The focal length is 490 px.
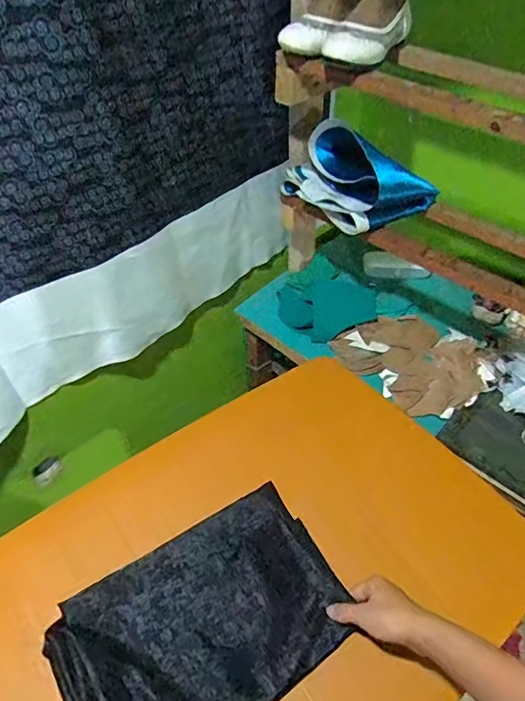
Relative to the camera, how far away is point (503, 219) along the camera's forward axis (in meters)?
1.160

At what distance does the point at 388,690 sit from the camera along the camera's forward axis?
513 mm

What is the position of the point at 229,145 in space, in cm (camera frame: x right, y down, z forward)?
(-6.5, -39.8, 94.7)

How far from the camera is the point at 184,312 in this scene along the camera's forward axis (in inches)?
43.11

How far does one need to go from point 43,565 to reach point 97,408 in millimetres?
438

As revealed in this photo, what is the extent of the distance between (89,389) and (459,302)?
0.827 metres

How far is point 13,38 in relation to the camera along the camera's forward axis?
0.586 metres

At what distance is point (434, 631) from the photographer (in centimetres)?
46.4

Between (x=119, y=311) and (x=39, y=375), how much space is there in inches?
7.34

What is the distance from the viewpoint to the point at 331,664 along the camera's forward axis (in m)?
0.538

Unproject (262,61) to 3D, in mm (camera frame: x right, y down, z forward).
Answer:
(1, -527, 891)

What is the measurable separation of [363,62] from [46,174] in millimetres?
492

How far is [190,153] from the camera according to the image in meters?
0.881

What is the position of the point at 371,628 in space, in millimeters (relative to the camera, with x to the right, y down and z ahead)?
(113, 288, 506)

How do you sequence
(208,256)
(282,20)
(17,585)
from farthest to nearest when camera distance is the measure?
(208,256), (282,20), (17,585)

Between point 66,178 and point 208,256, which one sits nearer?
point 66,178

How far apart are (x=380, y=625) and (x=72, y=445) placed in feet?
2.558

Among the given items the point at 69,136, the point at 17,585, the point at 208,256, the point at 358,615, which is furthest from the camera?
the point at 208,256

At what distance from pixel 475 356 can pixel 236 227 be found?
1.877 ft

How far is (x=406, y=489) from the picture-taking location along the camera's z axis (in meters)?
0.695

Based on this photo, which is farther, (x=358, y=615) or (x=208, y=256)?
(x=208, y=256)

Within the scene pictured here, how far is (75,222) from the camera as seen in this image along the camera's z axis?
0.771 meters

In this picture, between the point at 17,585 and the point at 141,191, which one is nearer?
the point at 17,585
